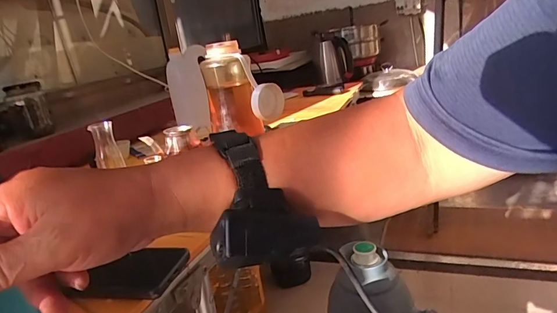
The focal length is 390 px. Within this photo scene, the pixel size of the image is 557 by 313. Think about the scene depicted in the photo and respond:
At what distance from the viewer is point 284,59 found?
1.716m

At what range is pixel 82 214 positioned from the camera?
0.226 m

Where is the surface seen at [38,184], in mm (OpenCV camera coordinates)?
(-141, 16, 229)

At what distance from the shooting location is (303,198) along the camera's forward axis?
0.286m

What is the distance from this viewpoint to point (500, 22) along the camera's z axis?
24.1 centimetres

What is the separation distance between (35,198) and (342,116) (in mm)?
219

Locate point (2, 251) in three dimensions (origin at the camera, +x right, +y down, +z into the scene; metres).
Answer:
(-0.151, 0.052, 0.214)

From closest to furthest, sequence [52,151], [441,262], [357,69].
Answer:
1. [52,151]
2. [441,262]
3. [357,69]

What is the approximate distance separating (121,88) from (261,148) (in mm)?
1062

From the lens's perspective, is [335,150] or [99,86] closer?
[335,150]

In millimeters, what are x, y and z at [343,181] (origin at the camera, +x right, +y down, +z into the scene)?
(48, 19, 292)

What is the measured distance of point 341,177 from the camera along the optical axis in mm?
291

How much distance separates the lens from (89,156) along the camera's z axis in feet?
3.035

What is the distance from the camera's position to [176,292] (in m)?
0.434

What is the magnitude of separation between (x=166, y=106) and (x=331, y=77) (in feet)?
2.131

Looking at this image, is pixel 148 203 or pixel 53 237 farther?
pixel 148 203

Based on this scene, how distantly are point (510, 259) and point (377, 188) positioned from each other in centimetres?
110.7

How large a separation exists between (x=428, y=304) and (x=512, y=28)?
43.10 inches

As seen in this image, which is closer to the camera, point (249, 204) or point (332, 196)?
point (249, 204)

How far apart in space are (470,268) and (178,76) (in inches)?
41.50

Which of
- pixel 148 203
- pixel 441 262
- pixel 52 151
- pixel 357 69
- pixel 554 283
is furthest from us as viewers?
pixel 357 69

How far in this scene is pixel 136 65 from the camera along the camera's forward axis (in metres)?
2.084

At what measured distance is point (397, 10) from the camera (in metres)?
1.529
